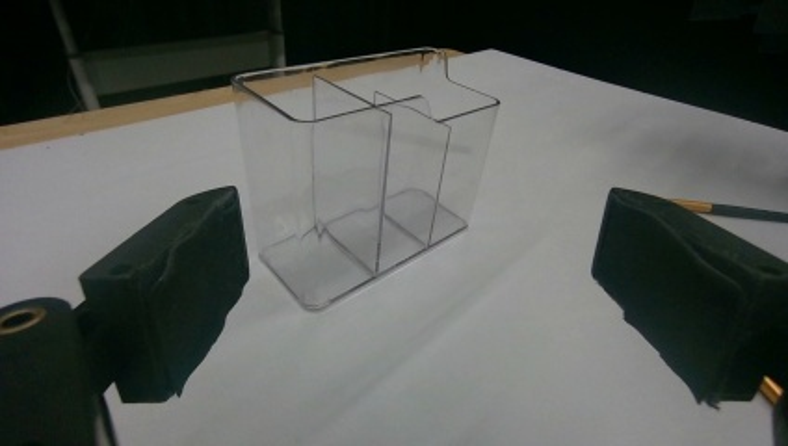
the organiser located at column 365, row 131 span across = 131 millimeters
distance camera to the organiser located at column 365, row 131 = 161 millimeters
